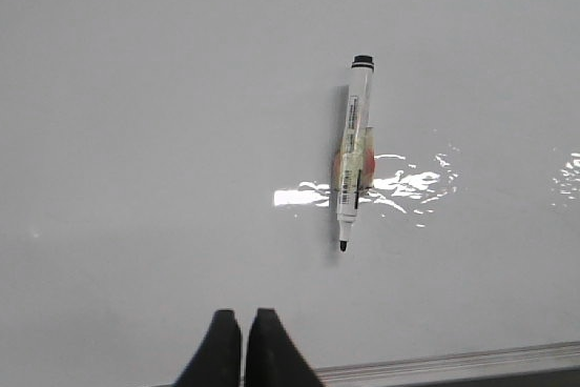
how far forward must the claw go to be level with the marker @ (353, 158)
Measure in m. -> 0.247m
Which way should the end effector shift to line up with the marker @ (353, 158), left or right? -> Right
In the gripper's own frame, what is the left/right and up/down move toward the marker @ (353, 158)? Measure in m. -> Right: 0.079m, down: 0.027m
